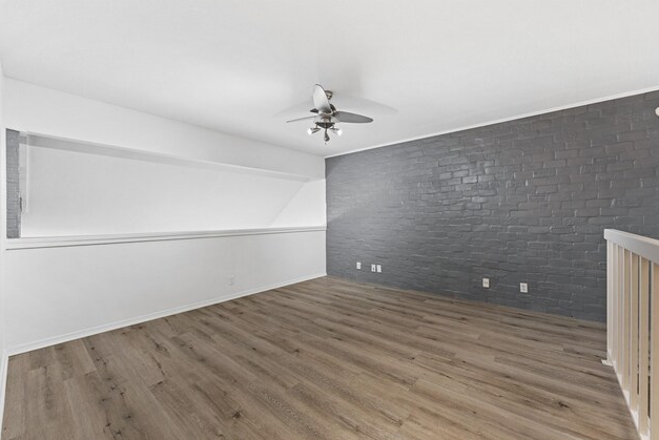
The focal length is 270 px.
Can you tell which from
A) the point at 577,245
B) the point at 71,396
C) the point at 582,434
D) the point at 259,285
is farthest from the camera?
the point at 259,285

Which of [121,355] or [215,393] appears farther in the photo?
[121,355]

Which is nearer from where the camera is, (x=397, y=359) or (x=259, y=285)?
(x=397, y=359)

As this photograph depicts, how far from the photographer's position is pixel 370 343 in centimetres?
250

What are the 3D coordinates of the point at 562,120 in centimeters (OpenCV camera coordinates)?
(261, -112, 298)

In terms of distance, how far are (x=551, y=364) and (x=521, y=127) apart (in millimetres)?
2599

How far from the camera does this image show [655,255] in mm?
1066

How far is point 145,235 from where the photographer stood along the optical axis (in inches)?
125

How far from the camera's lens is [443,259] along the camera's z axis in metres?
3.86

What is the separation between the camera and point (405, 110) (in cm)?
304

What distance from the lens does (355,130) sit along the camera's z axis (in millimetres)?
3704

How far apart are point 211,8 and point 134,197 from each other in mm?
2561

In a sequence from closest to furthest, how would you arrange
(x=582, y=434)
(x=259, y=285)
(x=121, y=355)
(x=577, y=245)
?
(x=582, y=434)
(x=121, y=355)
(x=577, y=245)
(x=259, y=285)

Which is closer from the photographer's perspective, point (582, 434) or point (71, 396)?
point (582, 434)

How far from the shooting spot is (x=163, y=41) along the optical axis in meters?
1.80

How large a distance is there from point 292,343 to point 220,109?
2.54m

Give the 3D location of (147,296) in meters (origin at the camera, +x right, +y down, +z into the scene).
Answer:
(-2.15, 0.91, 3.19)

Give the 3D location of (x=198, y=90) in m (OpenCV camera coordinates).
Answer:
(-1.21, -1.20, 2.50)

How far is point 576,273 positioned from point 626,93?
1.88 m

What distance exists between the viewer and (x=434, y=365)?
209 cm

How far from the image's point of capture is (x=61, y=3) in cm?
149

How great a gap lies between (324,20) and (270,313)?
118 inches

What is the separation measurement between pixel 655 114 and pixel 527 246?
5.45 feet
